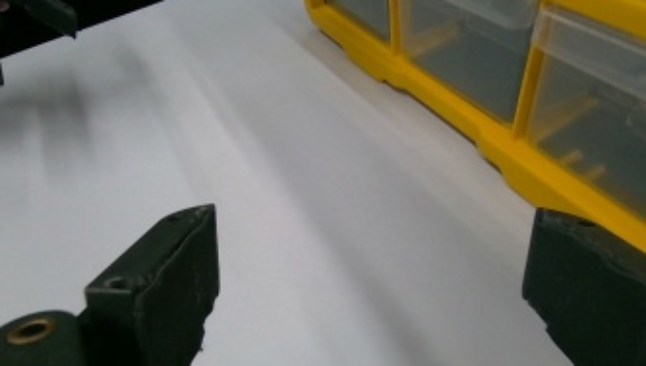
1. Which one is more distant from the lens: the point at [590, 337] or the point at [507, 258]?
the point at [507, 258]
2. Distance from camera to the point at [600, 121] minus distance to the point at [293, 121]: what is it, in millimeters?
-136mm
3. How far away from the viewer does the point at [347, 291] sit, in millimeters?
224mm
